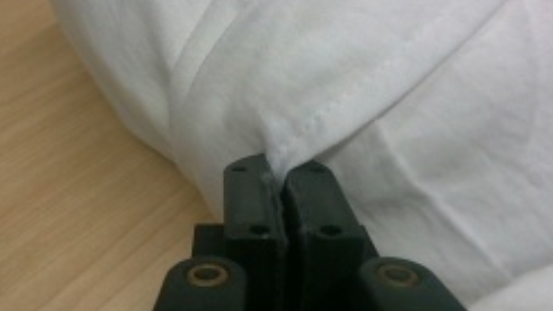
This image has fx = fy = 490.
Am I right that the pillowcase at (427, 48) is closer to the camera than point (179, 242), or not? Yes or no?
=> yes
